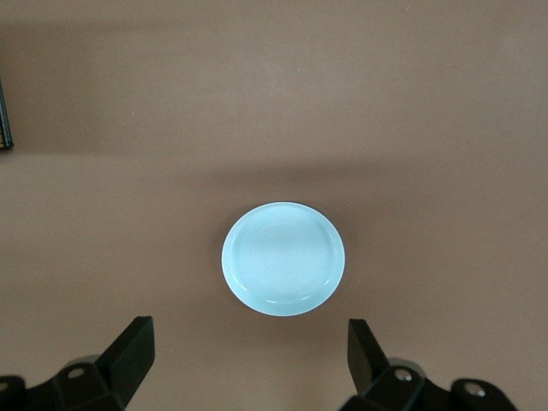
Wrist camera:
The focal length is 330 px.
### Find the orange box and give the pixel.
I can't find the orange box in this picture.

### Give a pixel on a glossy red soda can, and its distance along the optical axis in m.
I can't see the glossy red soda can here.

